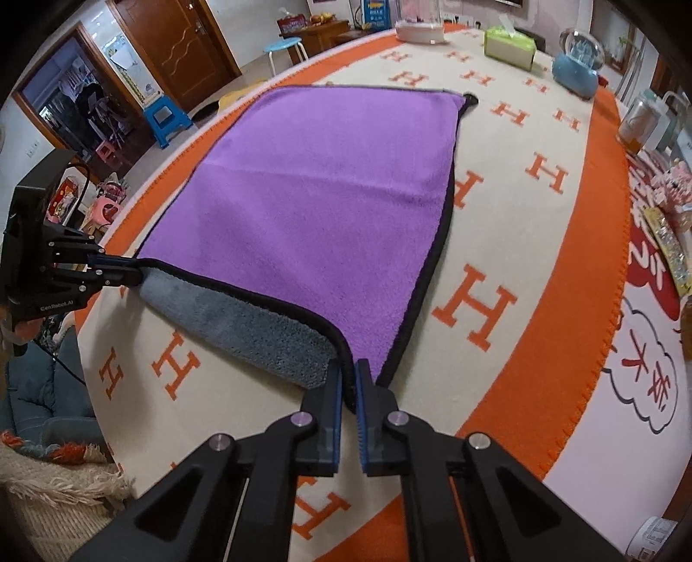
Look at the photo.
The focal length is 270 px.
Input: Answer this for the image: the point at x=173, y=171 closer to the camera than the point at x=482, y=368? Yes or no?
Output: no
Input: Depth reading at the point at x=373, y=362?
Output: approximately 15.3 centimetres
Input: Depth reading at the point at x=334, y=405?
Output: approximately 8.3 centimetres
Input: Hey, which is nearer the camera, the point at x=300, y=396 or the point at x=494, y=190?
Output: the point at x=300, y=396
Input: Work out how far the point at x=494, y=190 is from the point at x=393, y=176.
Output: approximately 8.8 centimetres
